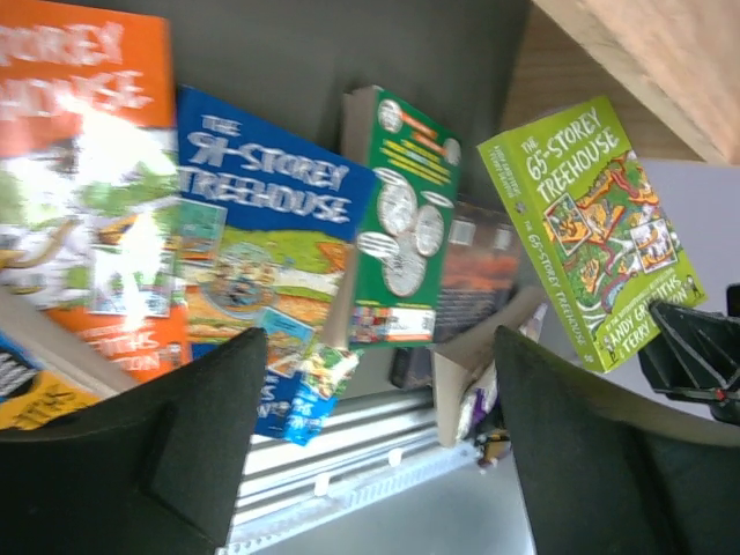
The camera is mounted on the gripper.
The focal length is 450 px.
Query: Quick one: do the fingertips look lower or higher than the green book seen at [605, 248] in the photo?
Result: In the photo, the fingertips appear lower than the green book seen at [605, 248].
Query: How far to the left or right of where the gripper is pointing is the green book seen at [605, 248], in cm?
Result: 18.1 centimetres to the right.
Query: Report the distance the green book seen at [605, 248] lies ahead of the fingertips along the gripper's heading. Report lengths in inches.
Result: 6.7 inches or so.
